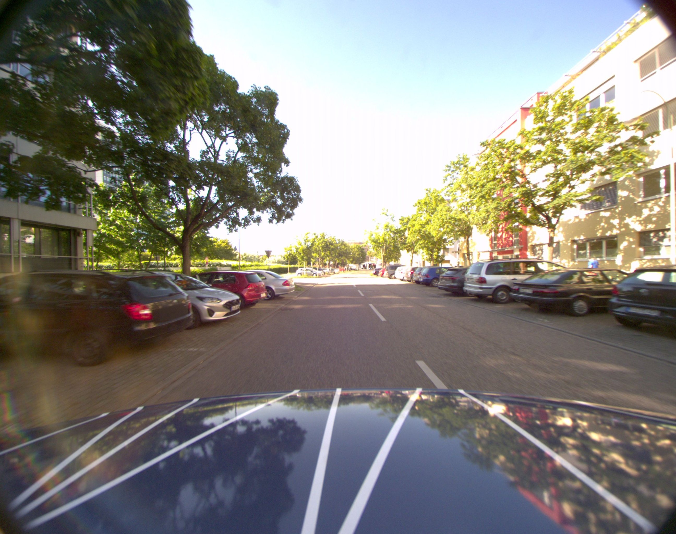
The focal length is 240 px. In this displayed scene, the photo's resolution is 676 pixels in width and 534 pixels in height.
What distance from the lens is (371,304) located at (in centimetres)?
1014

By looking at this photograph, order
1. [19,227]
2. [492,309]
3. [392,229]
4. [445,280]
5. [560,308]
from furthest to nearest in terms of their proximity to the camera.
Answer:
[392,229] → [19,227] → [445,280] → [492,309] → [560,308]

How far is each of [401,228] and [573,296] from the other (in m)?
37.3

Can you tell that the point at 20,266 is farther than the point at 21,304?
Yes

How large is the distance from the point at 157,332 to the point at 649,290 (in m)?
9.62

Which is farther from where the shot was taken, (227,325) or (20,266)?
(20,266)

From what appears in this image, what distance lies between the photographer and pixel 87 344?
12.1ft

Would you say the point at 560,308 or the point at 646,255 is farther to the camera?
the point at 646,255

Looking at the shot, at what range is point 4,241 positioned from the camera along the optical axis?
13.5 metres

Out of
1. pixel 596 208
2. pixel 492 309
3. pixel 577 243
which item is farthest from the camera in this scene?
pixel 577 243

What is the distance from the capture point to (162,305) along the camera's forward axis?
4362 millimetres

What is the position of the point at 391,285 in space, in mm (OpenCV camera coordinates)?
(4413, 1344, 20189)

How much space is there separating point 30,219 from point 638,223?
115ft

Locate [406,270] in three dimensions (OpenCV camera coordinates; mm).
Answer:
(6467, 67, 22659)

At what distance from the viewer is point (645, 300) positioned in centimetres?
482

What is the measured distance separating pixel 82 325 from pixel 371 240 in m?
41.3

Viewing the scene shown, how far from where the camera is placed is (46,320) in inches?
142

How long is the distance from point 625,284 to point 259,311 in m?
10.4

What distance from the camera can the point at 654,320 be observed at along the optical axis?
4.65 m

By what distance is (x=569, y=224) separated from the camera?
59.5 feet

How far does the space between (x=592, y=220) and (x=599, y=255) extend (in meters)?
2.52

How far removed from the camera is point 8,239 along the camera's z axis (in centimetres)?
1365

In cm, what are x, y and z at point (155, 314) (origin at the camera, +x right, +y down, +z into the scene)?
(-317, 77, 410)
